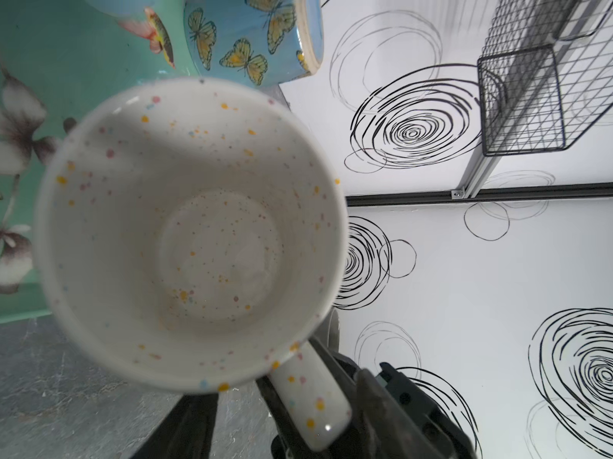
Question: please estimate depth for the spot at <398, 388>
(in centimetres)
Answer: 16.3 centimetres

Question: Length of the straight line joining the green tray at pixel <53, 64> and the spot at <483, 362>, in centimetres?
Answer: 97.2 centimetres

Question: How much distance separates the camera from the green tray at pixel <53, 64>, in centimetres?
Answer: 13.6 centimetres

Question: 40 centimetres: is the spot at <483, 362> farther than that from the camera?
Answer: yes

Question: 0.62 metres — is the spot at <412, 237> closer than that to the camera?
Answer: no

